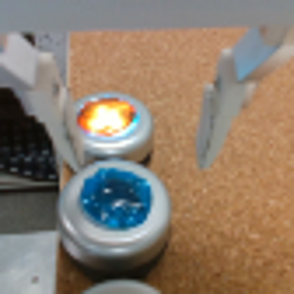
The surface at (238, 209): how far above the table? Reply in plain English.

Its height is 0 mm.

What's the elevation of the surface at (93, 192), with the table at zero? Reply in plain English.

It's 44 mm up.

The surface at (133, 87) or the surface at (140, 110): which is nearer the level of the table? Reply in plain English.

It's the surface at (133, 87).

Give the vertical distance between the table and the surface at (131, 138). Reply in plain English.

Its height is 38 mm.

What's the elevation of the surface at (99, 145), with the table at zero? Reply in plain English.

It's 38 mm up.

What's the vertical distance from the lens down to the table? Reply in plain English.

It's 217 mm up.

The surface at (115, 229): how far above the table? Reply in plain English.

Its height is 40 mm.

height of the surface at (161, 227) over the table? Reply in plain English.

Its height is 36 mm.

